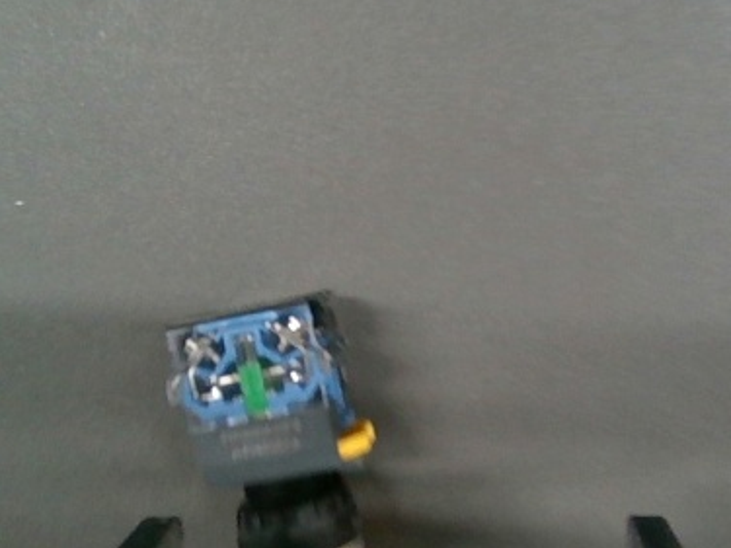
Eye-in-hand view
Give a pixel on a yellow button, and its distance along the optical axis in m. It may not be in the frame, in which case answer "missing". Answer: (279,469), 0.18 metres
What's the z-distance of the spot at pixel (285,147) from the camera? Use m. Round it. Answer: About 0.19 metres
